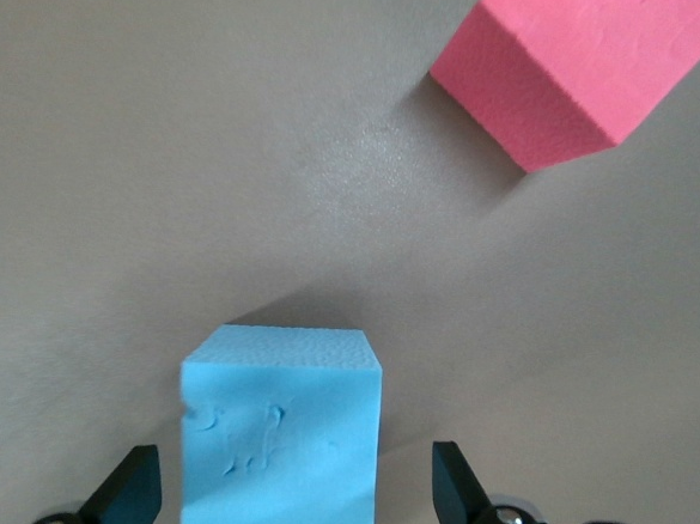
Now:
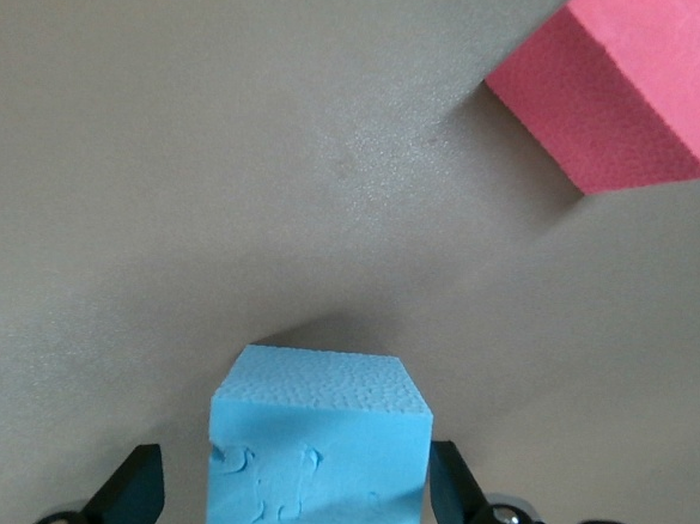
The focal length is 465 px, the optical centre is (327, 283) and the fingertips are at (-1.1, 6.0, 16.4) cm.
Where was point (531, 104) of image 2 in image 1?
[469, 91]
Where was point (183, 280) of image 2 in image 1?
[161, 268]
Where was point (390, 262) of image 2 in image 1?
[351, 242]
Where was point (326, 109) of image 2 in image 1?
[284, 104]
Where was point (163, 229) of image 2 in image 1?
[140, 221]
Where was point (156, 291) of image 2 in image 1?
[139, 284]
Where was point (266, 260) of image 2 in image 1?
[235, 245]
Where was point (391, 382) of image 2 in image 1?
[351, 347]
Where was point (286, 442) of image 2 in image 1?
[251, 399]
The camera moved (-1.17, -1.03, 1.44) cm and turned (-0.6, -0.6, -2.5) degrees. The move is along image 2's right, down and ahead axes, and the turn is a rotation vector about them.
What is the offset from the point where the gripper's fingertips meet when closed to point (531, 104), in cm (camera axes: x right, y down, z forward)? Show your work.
In image 1: (469, 91)
Lens distortion: small
With the camera's turn undone = (469, 91) rotated by (0.6, 0.6, 2.5) degrees = (483, 91)
Parallax in x = 483 − 531 = -48 px
Pixels from centre = 483 − 327 = 156 px
Depth = (focal length × move right − pixels from centre × move ahead) / parallax = (465 × (-1.17) − 156 × 1.44) / (-48) = (-544.05 − 224.64) / (-48) = -768.69 / (-48) = 16.0 cm
Right of the camera = (x − centre x) × depth / focal length = (531 − 327) × 16.0 / 465 = 7.0 cm
Down from the camera = (y − centre y) × depth / focal length = (104 − 283) × 16.0 / 465 = -6.2 cm
From the fingertips = (right, down, depth) − fingertips = (7.0, -6.2, 16.0) − (-1.1, 6.0, 16.4) = (8.1, -12.2, -0.4) cm
Would the fingertips close on that exact spot? no
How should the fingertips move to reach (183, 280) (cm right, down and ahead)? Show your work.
In image 1: (161, 268)
Lens distortion: small
With the camera's turn undone = (161, 268) rotated by (0.6, 0.6, 2.5) degrees = (167, 256)
Parallax in y = 256 − 280 = -24 px
Pixels from centre = 256 − 283 = -27 px
Depth = (focal length × move down − pixels from centre × move ahead) / parallax = (465 × (-1.03) − (-27) × 1.44) / (-24) = (-478.95 − (-38.88)) / (-24) = -440.07 / (-24) = 18.3 cm
Right of the camera = (x − centre x) × depth / focal length = (183 − 327) × 18.3 / 465 = -5.7 cm
Down from the camera = (y − centre y) × depth / focal length = (280 − 283) × 18.3 / 465 = -0.1 cm
From the fingertips = (right, down, depth) − fingertips = (-5.7, -0.1, 18.3) − (-1.1, 6.0, 16.4) = (-4.6, -6.1, 1.9) cm
Would the fingertips close on that exact spot? no
